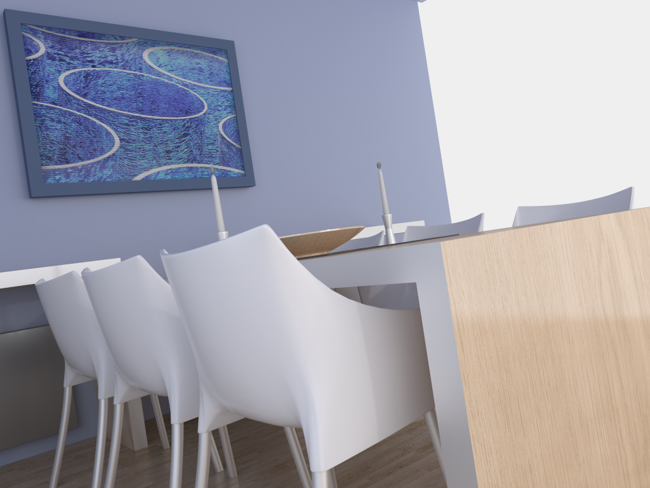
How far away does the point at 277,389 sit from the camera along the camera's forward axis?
3.31 ft

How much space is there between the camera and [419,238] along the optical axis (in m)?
2.64

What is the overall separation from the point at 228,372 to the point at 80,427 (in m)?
2.06

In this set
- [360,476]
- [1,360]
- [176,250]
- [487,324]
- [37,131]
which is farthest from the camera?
[176,250]

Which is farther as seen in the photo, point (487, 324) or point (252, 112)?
point (252, 112)

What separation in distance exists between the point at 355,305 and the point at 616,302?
2.36ft

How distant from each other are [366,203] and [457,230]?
1.65m

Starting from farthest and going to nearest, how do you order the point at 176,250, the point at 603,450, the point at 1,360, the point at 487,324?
the point at 176,250, the point at 1,360, the point at 603,450, the point at 487,324

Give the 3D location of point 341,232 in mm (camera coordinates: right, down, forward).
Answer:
(56, -40, 1933)

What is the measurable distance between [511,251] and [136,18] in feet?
9.20

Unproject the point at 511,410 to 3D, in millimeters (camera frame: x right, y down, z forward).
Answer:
(347, 309, 1045)

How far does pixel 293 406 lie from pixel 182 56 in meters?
2.72

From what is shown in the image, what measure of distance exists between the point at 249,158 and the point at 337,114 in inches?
35.8

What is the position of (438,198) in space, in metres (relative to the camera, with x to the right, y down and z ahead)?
(0.94, -0.37, 4.65)

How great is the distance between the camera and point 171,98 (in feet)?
10.4

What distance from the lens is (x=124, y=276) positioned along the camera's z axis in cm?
142

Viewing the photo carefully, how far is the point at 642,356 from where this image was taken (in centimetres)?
141

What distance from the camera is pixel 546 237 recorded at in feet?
3.89

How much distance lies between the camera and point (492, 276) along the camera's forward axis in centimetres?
105

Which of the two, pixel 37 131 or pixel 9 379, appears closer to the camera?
pixel 9 379

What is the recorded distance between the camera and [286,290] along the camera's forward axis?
3.16 feet

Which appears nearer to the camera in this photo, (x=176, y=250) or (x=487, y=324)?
(x=487, y=324)

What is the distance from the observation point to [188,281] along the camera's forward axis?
107cm
